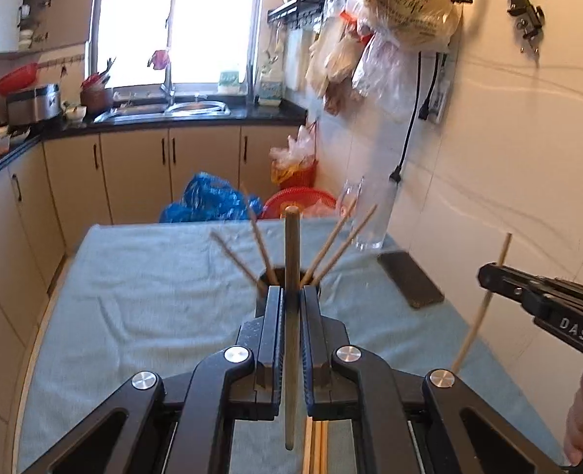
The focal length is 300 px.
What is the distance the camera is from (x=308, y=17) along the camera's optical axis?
1.256m

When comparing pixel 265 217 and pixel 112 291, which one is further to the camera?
pixel 265 217

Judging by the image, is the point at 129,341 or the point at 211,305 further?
the point at 211,305

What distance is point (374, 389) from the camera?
0.220 ft

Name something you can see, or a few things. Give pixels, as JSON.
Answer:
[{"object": "chopstick", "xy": [291, 331]}]

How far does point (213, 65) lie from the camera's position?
172.3 centimetres

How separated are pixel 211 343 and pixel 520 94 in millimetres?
703

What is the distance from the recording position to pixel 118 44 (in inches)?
56.37

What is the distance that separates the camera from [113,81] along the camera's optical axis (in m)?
1.546

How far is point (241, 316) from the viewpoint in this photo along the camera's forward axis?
45.1 cm

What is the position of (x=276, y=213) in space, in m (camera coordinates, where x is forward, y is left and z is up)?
(1.091, 0.054, 0.085)

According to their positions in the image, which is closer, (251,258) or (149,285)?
(149,285)

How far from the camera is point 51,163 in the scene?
1.164 metres

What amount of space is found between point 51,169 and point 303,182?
1353mm

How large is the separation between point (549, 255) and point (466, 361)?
253mm

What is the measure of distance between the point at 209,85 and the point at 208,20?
466 millimetres

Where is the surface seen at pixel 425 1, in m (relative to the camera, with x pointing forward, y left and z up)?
(0.444, -0.288, 0.494)

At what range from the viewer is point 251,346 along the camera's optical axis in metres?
0.090
